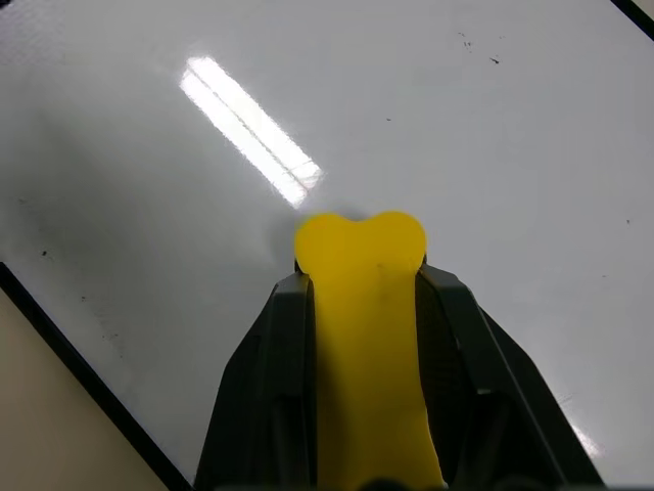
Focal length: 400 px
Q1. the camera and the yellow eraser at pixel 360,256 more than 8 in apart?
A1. no

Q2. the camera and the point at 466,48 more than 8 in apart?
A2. no

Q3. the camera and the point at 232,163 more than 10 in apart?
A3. no

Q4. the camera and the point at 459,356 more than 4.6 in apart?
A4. no

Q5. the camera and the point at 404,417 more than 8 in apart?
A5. no

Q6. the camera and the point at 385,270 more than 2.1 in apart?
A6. yes

